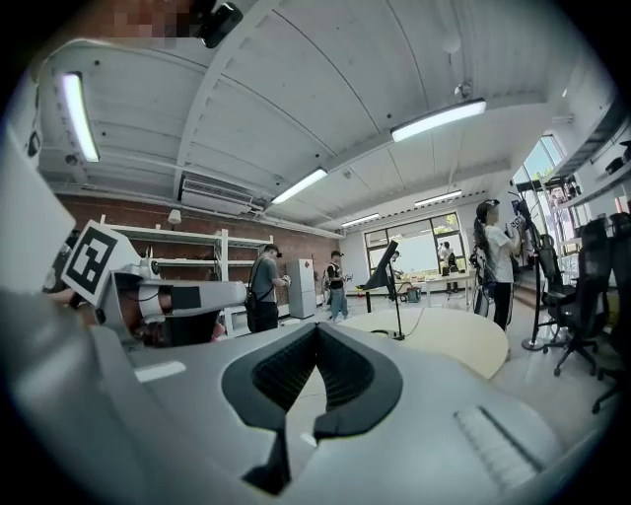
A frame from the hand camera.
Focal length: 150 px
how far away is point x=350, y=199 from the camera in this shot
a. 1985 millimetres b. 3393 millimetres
b.
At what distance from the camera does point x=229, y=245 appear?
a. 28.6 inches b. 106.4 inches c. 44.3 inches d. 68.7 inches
b.
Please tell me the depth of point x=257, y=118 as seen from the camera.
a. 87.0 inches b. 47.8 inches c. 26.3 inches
b.
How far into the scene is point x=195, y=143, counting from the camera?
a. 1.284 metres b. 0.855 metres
a.
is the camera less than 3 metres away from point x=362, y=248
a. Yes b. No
b.
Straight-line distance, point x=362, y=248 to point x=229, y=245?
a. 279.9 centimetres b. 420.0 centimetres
b.
